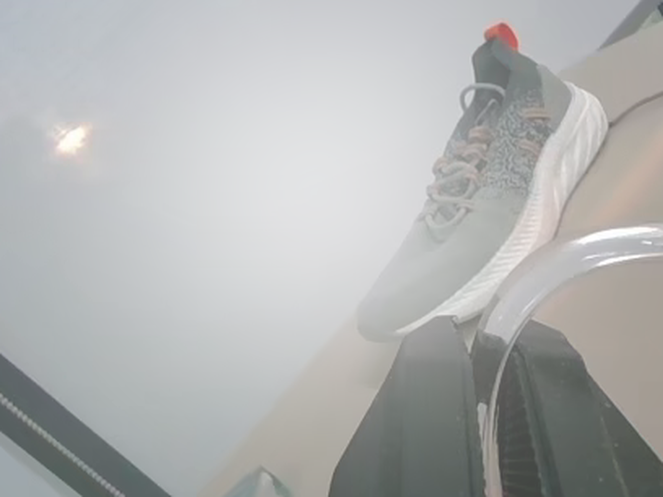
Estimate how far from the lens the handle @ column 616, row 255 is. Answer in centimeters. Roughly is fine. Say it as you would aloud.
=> eight centimetres
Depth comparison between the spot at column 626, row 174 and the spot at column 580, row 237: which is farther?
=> the spot at column 626, row 174
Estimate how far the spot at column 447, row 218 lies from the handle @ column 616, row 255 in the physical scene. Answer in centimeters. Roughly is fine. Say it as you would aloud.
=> thirty-six centimetres
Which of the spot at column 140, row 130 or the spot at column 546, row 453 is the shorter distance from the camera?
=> the spot at column 546, row 453
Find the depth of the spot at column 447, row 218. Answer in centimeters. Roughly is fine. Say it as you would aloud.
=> forty-four centimetres
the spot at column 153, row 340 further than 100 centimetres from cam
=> no
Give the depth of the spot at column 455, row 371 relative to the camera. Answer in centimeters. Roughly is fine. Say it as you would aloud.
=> seven centimetres
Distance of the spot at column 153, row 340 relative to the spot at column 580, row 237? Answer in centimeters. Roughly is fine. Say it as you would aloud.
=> sixty-seven centimetres
